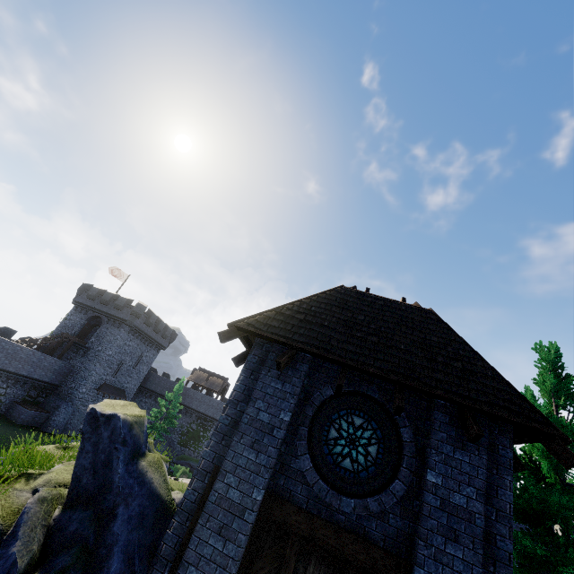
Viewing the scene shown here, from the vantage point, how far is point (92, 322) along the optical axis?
133ft

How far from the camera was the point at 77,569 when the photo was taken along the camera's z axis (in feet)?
15.6

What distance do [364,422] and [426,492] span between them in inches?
64.7

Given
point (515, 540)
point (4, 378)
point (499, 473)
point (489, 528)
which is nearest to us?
point (489, 528)

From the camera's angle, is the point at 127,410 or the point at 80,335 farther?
the point at 80,335

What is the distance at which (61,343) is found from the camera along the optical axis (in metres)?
36.4

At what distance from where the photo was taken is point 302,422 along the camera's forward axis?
640 centimetres

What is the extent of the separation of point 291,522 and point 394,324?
5.25m

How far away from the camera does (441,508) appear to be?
17.1ft

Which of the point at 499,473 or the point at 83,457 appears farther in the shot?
the point at 83,457

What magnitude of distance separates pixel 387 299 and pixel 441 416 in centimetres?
413

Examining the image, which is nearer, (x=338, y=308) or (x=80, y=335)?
(x=338, y=308)

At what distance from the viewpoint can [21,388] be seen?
3142cm

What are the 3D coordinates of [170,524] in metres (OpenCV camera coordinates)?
(-2.29, 4.67, 5.65)

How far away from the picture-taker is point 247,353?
8.45 m

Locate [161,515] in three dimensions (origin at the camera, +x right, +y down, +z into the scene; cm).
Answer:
(-265, 483, 607)

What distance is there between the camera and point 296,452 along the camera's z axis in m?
6.16

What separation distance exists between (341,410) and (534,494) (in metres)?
5.34

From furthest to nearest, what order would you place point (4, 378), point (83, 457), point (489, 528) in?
point (4, 378)
point (83, 457)
point (489, 528)

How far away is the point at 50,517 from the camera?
5.59 m

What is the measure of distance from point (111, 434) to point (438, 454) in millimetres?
6940

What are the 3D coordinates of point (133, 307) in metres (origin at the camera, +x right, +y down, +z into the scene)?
(-21.22, 2.78, 39.59)

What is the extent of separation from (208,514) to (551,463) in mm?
8631
